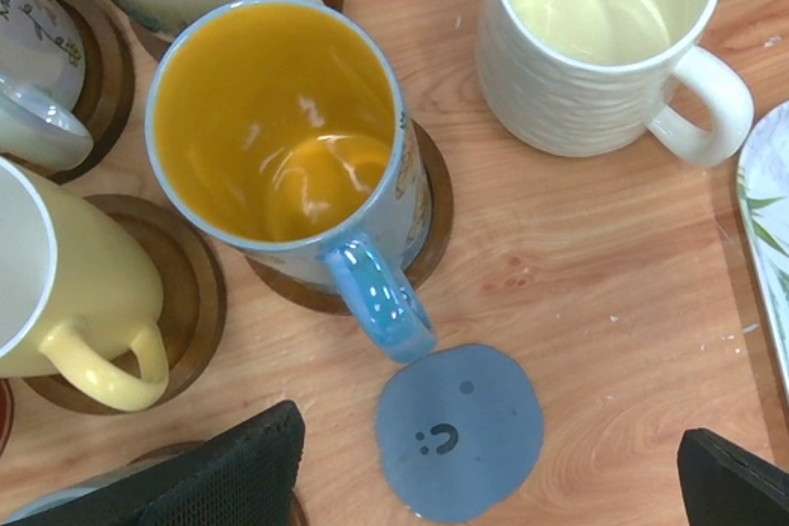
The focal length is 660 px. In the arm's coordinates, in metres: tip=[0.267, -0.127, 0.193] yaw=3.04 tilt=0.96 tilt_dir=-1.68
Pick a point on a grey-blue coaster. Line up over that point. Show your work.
Grey-blue coaster: at (460, 413)
Where the gripper would land: (490, 422)
Gap right in the image ~ -0.015 m
Gap up in the image ~ 0.005 m
Image right, in the arm's axes = (cos(yaw), sin(yaw)) = (cos(3.04), sin(3.04)) = (-0.995, 0.101)
Image up, in the arm's axes = (-sin(yaw), cos(yaw)) = (-0.101, -0.995)
Move = gap right * image right + gap up * image up = -0.015 * (-0.995, 0.101) + 0.005 * (-0.101, -0.995) = (0.014, -0.006) m
Target = tip + move = (0.267, -0.127) + (0.014, -0.006) = (0.281, -0.133) m
Length of the move = sqrt(0.014**2 + (-0.006)**2) = 0.015 m
Lined up before the move (within 0.02 m)? 0.015 < 0.02, so yes
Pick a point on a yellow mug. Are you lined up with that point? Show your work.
Yellow mug: at (2, 284)
Where the gripper would land: (490, 422)
Gap right in the image ~ -0.217 m
Gap up in the image ~ 0.056 m
Image right, in the arm's axes = (cos(yaw), sin(yaw)) = (cos(3.04), sin(3.04)) = (-0.995, 0.101)
Image up, in the arm's axes = (-sin(yaw), cos(yaw)) = (-0.101, -0.995)
Move = gap right * image right + gap up * image up = -0.217 * (-0.995, 0.101) + 0.056 * (-0.101, -0.995) = (0.210, -0.078) m
Target = tip + move = (0.267, -0.127) + (0.210, -0.078) = (0.477, -0.205) m
Length of the move = sqrt(0.210**2 + (-0.078)**2) = 0.224 m
Lined up (within 0.02 m)? 0.224 >= 0.02, so no
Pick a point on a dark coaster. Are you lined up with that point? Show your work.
Dark coaster: at (194, 316)
Where the gripper would land: (490, 422)
Gap right in the image ~ -0.147 m
Gap up in the image ~ 0.049 m
Image right, in the arm's axes = (cos(yaw), sin(yaw)) = (cos(3.04), sin(3.04)) = (-0.995, 0.101)
Image up, in the arm's axes = (-sin(yaw), cos(yaw)) = (-0.101, -0.995)
Move = gap right * image right + gap up * image up = -0.147 * (-0.995, 0.101) + 0.049 * (-0.101, -0.995) = (0.141, -0.064) m
Target = tip + move = (0.267, -0.127) + (0.141, -0.064) = (0.408, -0.191) m
Length of the move = sqrt(0.141**2 + (-0.064)**2) = 0.155 m
Lined up (within 0.02 m)? 0.155 >= 0.02, so no
